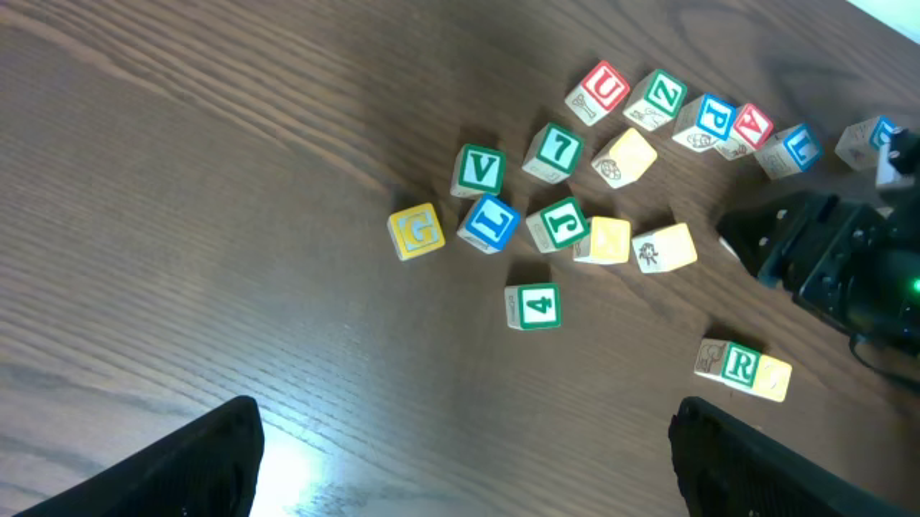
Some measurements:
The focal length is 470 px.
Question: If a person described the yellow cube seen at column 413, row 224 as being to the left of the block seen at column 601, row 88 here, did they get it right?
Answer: Yes.

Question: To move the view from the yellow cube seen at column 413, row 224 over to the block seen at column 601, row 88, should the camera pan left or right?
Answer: Right.

